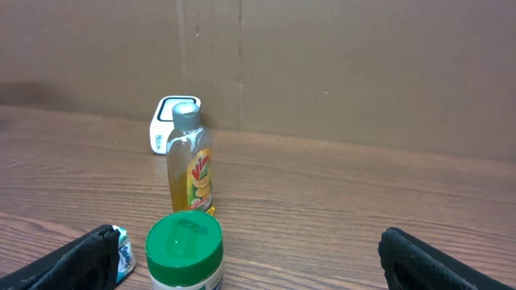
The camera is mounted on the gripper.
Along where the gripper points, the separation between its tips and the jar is 0.09 m.
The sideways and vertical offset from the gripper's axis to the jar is 0.06 m to the left and 0.09 m down.
